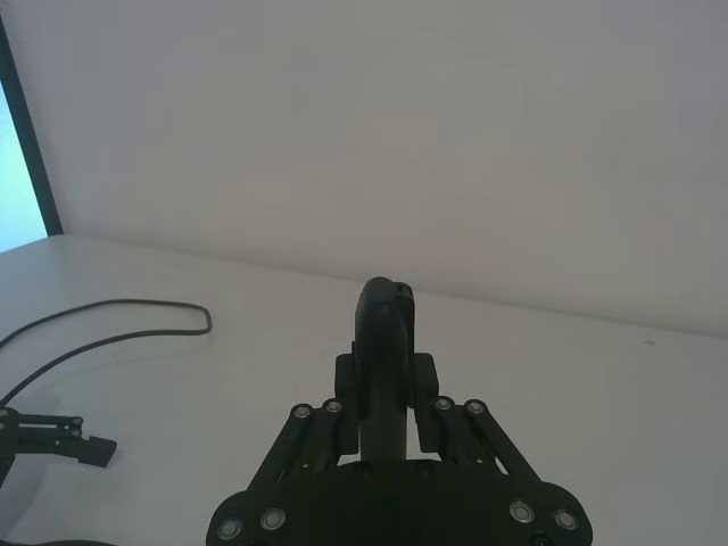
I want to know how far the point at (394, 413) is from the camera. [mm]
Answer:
159
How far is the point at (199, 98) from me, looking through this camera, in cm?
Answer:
56.0
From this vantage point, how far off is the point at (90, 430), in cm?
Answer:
35.6
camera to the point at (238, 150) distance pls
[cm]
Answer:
57.6
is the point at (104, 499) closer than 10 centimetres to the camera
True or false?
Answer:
False
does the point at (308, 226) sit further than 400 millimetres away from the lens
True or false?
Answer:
True
